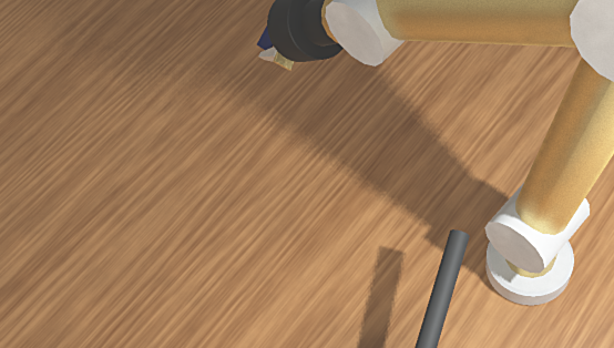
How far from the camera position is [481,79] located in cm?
110.2

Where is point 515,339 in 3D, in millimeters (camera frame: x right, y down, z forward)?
(245, 194, 893)

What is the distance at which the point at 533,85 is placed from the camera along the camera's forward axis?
1.082 meters

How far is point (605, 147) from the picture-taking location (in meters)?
0.629

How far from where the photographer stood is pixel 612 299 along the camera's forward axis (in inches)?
35.42

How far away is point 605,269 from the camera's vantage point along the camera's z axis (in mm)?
921

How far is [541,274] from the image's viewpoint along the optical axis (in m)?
0.888

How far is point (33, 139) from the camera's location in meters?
1.170

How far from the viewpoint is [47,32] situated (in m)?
1.286

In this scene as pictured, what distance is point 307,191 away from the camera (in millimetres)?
1047
